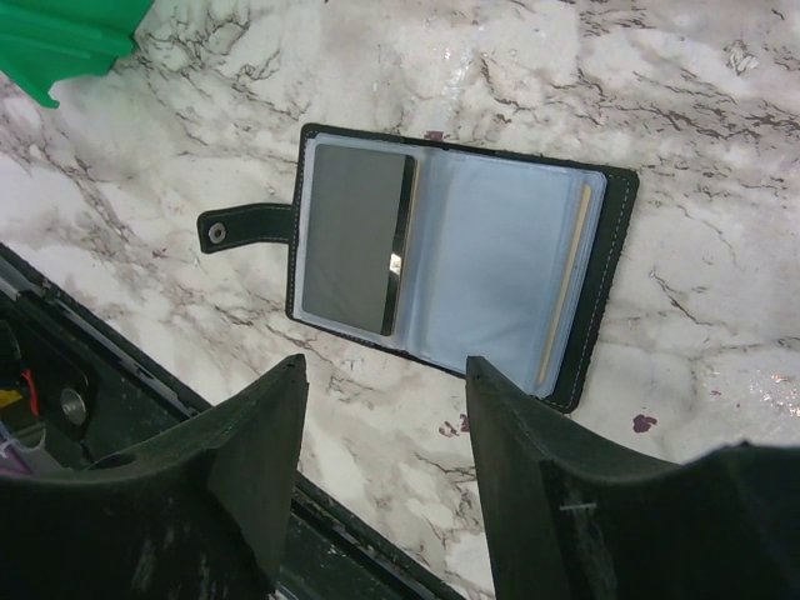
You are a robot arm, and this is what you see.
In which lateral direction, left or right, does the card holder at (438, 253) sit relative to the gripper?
Right
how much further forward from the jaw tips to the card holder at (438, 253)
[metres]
Approx. 0.077 metres
